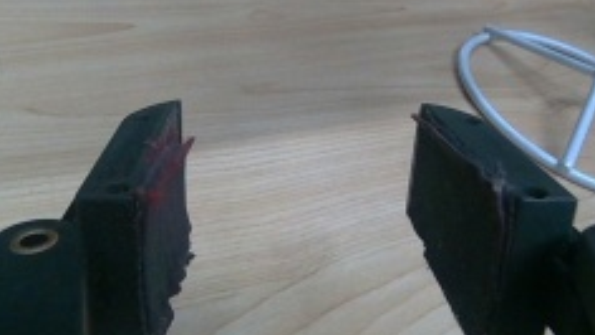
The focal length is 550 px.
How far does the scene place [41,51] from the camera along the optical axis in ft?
0.727

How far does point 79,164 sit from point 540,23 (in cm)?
33.2

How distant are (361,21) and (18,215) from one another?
0.220 meters

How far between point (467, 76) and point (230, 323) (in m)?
0.195

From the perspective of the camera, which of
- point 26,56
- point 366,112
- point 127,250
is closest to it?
point 127,250

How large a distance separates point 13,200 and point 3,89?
0.055 metres

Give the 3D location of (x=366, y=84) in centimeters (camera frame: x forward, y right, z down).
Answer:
(27.4, 3.4, -4.2)

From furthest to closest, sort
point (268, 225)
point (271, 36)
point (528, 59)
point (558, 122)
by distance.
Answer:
1. point (528, 59)
2. point (558, 122)
3. point (271, 36)
4. point (268, 225)

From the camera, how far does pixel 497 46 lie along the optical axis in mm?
344

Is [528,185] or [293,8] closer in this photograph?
[528,185]

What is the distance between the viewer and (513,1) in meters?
0.404

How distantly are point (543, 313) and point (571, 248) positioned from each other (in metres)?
0.011

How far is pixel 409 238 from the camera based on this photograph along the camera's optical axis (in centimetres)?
21.2

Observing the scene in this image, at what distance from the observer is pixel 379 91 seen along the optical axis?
0.894ft

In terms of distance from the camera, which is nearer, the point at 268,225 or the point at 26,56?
the point at 268,225

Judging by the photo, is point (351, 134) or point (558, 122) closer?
point (351, 134)

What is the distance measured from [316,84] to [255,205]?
0.280ft

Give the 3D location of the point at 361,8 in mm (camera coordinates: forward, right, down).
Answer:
(330, 38, -96)

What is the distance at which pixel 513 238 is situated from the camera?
0.252 feet

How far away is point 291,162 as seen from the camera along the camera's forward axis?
0.724 ft

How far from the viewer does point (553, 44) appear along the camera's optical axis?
361 millimetres

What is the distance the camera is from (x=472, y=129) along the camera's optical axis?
95 millimetres

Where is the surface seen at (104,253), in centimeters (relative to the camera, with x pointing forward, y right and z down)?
(7.3, -2.6, 1.2)
